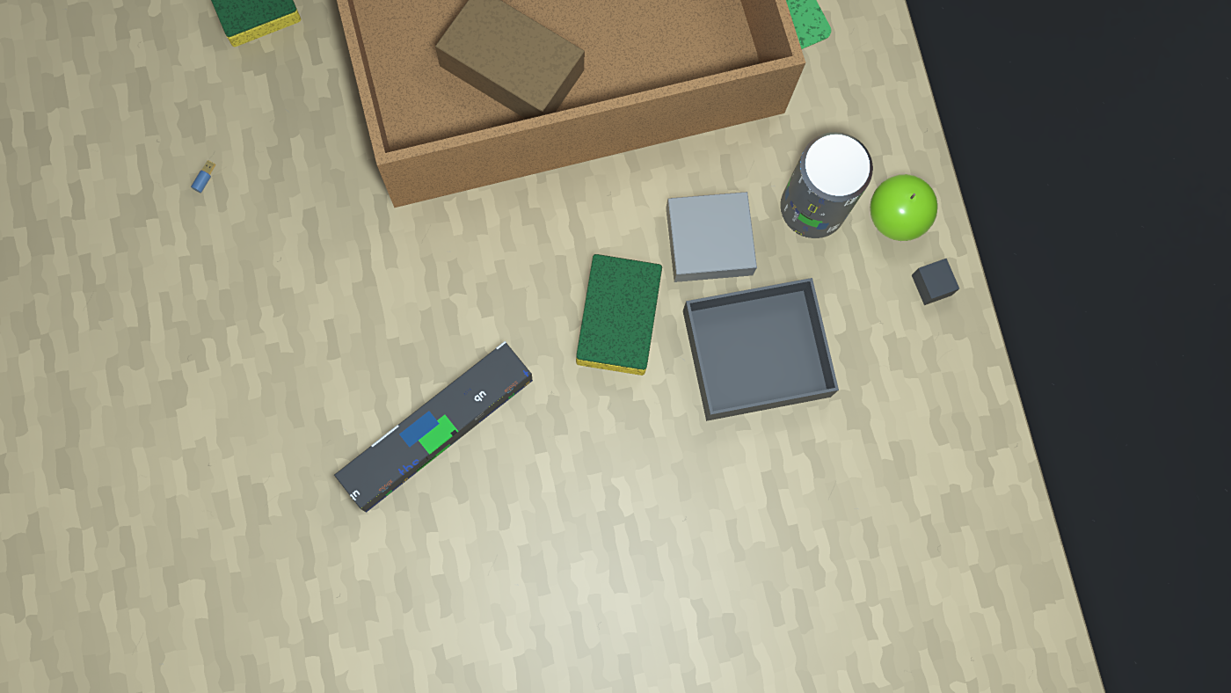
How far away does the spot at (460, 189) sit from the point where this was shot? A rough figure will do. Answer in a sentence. The distance between the camera and the spot at (460, 189) comes out to 1.3 metres.
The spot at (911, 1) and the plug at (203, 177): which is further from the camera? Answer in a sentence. Given the spot at (911, 1) and the plug at (203, 177), the farther one from the lens is the spot at (911, 1).
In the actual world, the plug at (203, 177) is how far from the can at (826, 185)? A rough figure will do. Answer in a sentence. Taking depth into account, the plug at (203, 177) and the can at (826, 185) are 0.6 metres apart.
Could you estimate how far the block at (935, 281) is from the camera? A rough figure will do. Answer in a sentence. The distance between the camera and the block at (935, 281) comes out to 1.3 metres.
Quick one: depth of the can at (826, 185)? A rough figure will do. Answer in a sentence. The photo places the can at (826, 185) at a depth of 1.2 metres.
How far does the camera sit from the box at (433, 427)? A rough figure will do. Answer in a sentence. The box at (433, 427) lies at roughly 1.2 metres from the camera.
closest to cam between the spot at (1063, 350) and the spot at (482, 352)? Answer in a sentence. From the camera's viewpoint, the closer of the spot at (1063, 350) and the spot at (482, 352) is the spot at (482, 352).
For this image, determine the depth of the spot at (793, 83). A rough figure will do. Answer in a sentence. In camera coordinates, the spot at (793, 83) has a depth of 1.2 metres.
